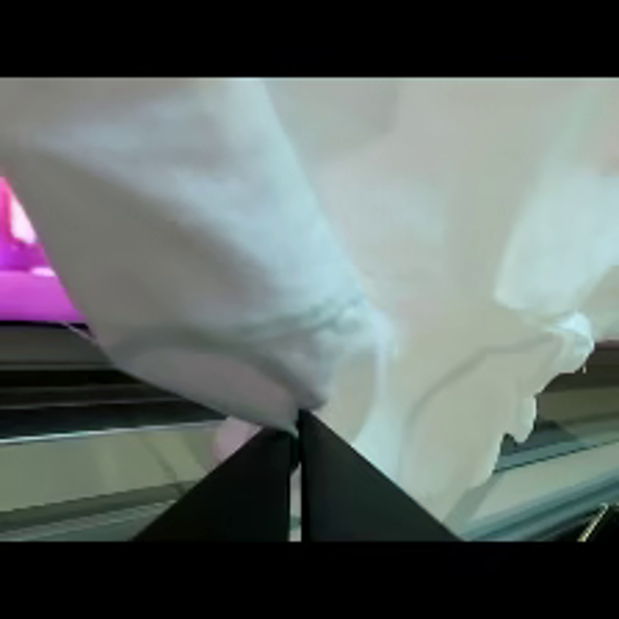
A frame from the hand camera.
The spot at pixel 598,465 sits 48cm from the camera.
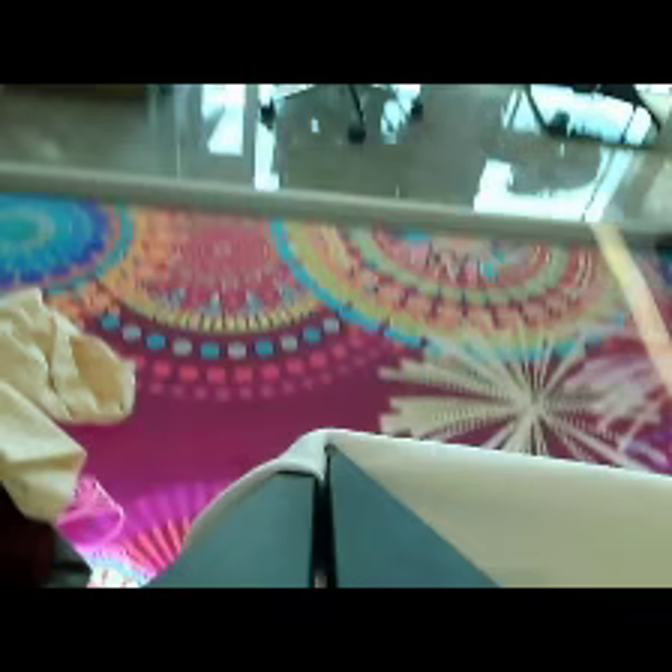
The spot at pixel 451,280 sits 106cm from the camera.
